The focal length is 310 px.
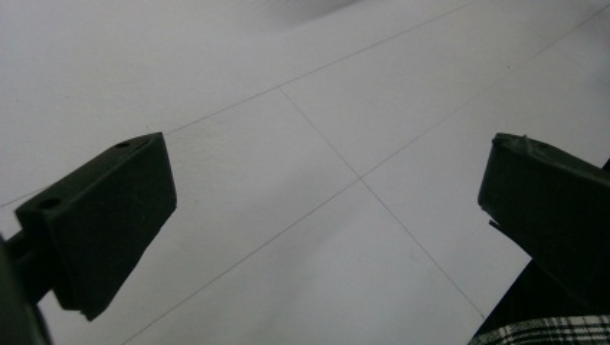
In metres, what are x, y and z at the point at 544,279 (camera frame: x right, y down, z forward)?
(0.150, 0.067, 0.194)

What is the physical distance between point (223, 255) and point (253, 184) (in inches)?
1.80

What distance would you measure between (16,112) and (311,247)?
0.627ft

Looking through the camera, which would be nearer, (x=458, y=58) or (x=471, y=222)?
(x=471, y=222)

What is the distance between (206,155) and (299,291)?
98 mm

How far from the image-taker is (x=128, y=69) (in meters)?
0.215

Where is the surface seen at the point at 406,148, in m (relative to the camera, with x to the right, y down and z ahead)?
(0.074, -0.018, 0.228)

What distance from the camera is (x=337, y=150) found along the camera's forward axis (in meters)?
0.216

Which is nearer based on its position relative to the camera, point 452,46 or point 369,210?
point 369,210

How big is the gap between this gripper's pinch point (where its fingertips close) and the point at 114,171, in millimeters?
62

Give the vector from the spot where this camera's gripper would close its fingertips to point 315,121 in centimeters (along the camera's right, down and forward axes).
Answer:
(0.3, -3.2, 11.7)

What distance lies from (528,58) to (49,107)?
41.5 cm

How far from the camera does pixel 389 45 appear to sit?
0.937 ft

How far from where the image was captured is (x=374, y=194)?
8.02 inches

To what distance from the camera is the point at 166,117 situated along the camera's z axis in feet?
0.663

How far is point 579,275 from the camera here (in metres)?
0.068

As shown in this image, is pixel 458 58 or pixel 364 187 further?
pixel 458 58

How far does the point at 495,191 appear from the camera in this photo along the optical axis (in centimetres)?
8.6

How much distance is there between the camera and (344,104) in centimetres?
23.8

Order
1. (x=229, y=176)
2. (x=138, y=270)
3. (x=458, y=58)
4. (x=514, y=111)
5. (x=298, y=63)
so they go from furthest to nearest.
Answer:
(x=458, y=58), (x=514, y=111), (x=298, y=63), (x=229, y=176), (x=138, y=270)

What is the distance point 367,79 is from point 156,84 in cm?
16.1

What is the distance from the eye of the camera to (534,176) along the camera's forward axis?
0.075 metres

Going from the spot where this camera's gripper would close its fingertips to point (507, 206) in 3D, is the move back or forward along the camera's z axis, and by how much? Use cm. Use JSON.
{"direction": "back", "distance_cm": 2.5}

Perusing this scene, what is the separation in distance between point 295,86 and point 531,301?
0.683 ft

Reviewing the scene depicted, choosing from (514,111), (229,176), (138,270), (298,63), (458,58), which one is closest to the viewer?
(138,270)

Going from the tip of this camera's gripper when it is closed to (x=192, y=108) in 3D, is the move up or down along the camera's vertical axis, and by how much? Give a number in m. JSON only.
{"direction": "up", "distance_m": 0.038}

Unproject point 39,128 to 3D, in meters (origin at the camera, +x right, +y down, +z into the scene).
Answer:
(-0.155, -0.026, 0.181)
